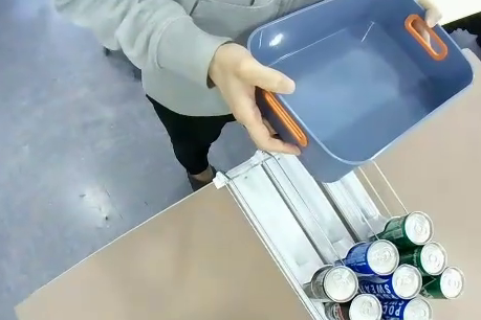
Q1. How much jaw opening does the silver-topped can at (x=371, y=258) require (cm)? Roughly is fine.
A1. Approximately 5 cm

Q2. Work out how far the blue can at (x=415, y=313) is from the camera's viewpoint. Give it in cm. Roughly is fine.
A2. Approximately 52 cm

Q3. What distance is the silver-topped can at (x=371, y=258) from the camera at (cm)? Roughly is fine.
A3. Approximately 52 cm

